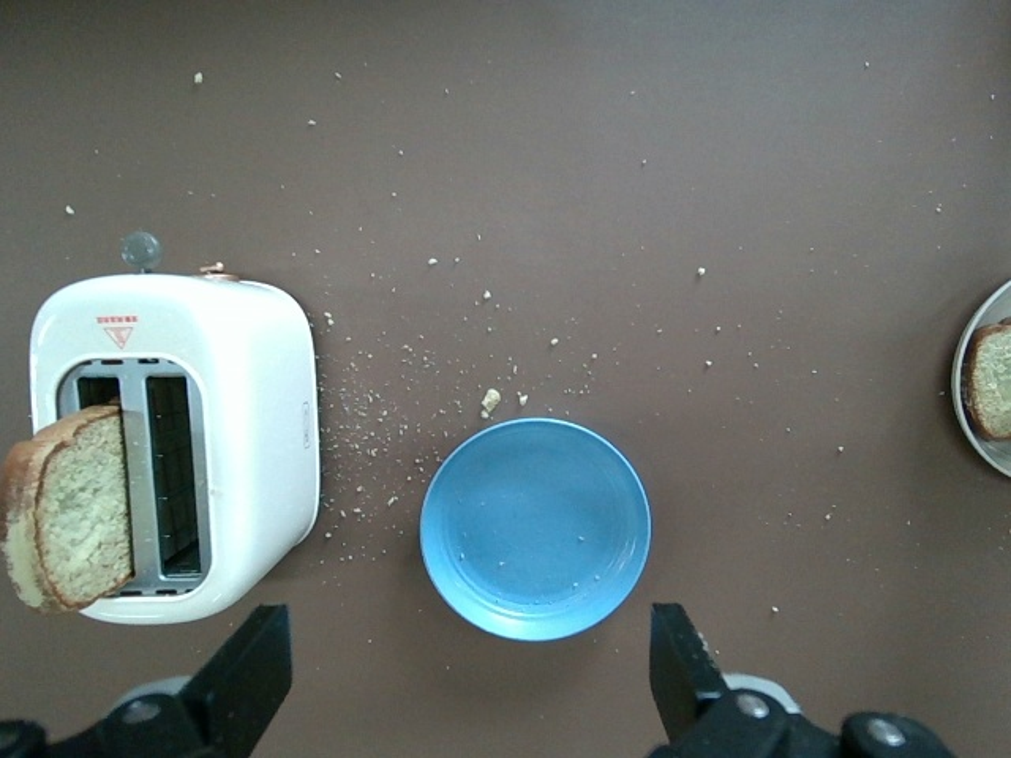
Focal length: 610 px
the blue plate width across (metres) ... 0.196
farthest of the blue plate and the toaster ... blue plate
